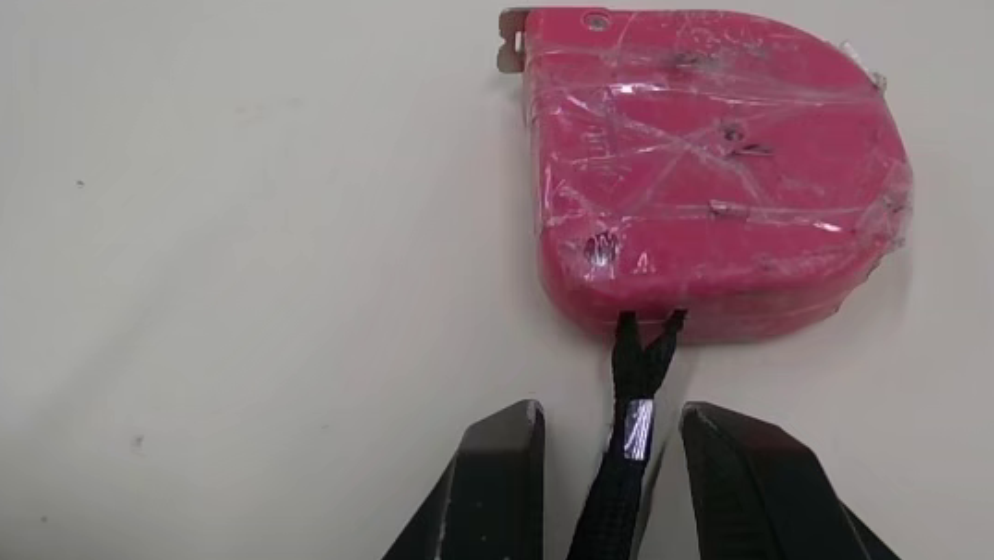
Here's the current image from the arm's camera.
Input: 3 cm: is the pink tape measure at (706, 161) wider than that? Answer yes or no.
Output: yes
